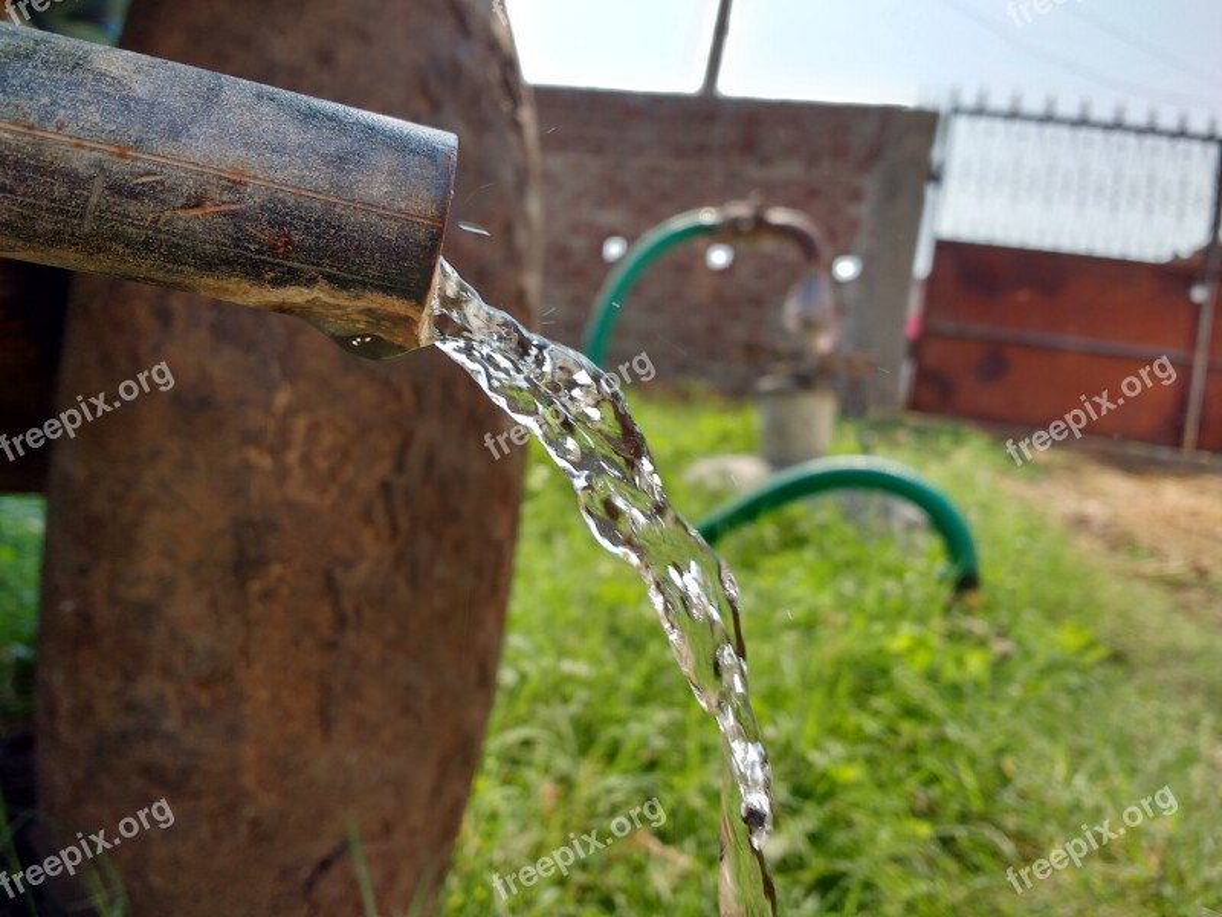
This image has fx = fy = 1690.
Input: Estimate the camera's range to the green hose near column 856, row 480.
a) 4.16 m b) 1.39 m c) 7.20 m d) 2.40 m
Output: a)
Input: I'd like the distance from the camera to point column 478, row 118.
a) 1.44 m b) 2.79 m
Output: b)
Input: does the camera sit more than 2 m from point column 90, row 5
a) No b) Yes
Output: b)
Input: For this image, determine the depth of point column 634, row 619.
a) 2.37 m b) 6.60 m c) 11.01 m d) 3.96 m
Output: d)
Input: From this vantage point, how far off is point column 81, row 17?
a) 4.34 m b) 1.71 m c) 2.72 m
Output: c)
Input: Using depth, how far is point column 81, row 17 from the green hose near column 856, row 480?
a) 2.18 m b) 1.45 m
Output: a)
